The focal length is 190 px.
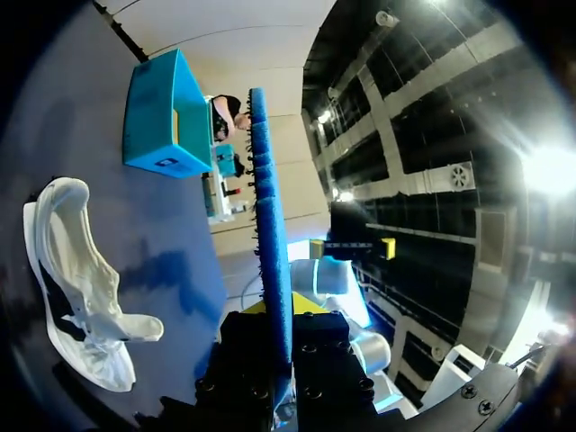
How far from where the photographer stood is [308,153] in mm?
2574

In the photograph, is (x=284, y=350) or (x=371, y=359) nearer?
(x=284, y=350)

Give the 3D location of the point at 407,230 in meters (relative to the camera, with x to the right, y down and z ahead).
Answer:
(2.922, 0.245, 3.923)

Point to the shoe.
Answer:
[71, 279]

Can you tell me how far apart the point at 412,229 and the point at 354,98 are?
12.132ft

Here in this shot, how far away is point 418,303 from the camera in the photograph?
11.993 ft

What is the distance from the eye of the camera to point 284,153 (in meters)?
2.529

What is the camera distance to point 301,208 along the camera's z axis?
240.5 centimetres

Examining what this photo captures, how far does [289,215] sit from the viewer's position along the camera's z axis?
237.0cm

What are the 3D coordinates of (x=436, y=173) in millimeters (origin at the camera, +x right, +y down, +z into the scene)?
(2844, -894, 2673)

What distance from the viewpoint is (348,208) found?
33.5cm

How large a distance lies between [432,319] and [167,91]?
551.0 centimetres

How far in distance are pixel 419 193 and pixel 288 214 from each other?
302.0cm

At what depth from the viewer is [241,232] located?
227.6cm

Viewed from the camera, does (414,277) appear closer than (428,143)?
No

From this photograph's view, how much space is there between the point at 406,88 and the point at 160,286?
176.84 inches

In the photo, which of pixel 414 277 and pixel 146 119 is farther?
pixel 414 277

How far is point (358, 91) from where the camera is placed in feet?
12.698
